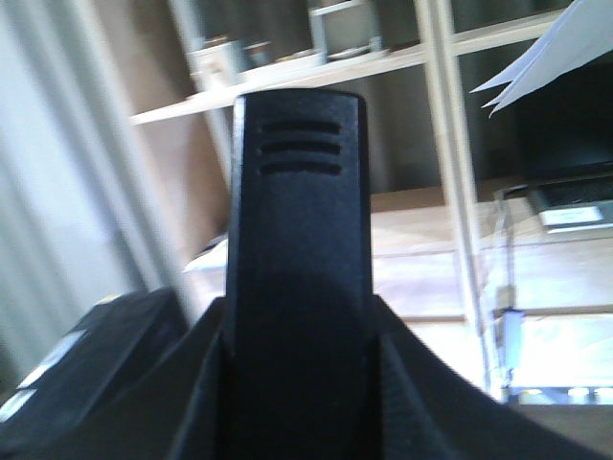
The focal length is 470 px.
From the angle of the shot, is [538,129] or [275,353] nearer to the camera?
[275,353]

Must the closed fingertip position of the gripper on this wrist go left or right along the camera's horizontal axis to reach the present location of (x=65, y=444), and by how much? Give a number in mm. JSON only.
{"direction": "left", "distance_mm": 31}

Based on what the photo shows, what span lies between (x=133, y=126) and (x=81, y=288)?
2.893ft

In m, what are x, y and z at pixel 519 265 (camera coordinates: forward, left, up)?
(0.862, -0.399, -0.101)

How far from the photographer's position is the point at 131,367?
3.492 feet

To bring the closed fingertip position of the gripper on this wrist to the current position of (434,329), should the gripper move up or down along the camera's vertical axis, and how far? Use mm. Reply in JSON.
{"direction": "down", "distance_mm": 203}

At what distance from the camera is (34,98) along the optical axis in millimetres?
1291

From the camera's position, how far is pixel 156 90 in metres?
1.05

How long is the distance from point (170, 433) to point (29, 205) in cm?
164.7

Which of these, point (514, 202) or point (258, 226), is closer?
point (258, 226)

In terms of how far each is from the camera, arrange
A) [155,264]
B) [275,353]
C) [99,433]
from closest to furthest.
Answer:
[99,433], [275,353], [155,264]

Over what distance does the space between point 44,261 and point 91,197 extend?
0.34 m

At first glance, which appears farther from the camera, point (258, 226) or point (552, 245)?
point (552, 245)

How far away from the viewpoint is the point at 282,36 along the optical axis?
3.592ft

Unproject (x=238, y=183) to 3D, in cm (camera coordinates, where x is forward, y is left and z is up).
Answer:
(10.5, 1.3, 0.6)

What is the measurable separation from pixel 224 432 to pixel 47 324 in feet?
6.21

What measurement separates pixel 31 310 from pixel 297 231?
1901 mm

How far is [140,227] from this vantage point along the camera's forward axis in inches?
56.72

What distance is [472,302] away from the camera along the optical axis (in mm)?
877

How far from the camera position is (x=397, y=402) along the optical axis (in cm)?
8.9

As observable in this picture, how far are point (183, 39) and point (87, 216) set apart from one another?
0.71 m

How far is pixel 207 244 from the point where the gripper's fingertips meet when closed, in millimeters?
1008

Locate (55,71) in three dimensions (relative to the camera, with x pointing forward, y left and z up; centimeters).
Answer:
(122.8, 61.3, 35.1)

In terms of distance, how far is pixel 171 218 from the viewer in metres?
1.00

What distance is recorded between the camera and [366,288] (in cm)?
9.9

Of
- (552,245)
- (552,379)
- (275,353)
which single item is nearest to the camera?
(275,353)

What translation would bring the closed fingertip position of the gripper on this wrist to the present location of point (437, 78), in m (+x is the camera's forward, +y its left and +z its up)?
(0.620, -0.217, 0.232)
